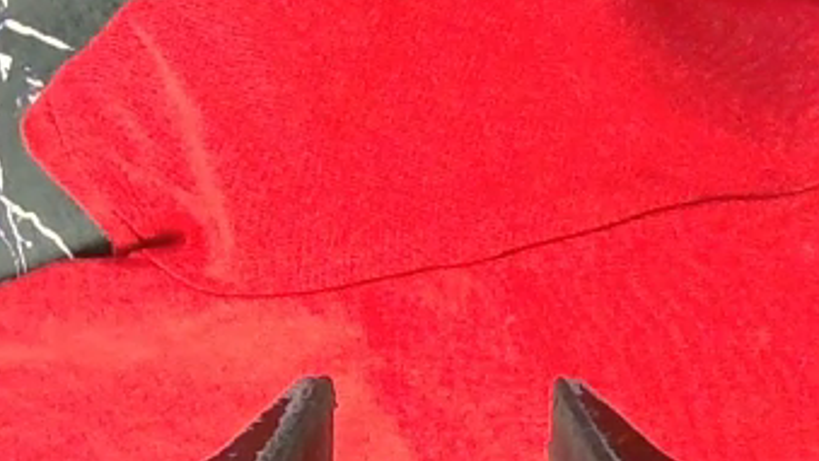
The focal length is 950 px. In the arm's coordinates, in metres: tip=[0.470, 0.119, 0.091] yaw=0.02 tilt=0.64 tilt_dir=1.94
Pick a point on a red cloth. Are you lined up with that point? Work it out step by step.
Red cloth: at (578, 88)
Going straight down, the gripper lands at: (522, 274)
Error right in the image ≈ 0.012 m
Error up in the image ≈ 0.043 m
Image right, in the arm's axes = (cos(yaw), sin(yaw)) = (cos(0.02), sin(0.02)) = (1.000, 0.020)
Image up, in the arm's axes = (-sin(yaw), cos(yaw)) = (-0.020, 1.000)
Move = error right · image right + error up · image up = 0.012 · (1.000, 0.020) + 0.043 · (-0.020, 1.000) = (0.011, 0.043) m
New position = tip + move = (0.470, 0.119) + (0.011, 0.043) = (0.481, 0.162) m
Length of the move = √(0.011² + 0.043²) = 0.044 m
Lined up (within 0.02 m)? 0.044 ≥ 0.02, so no
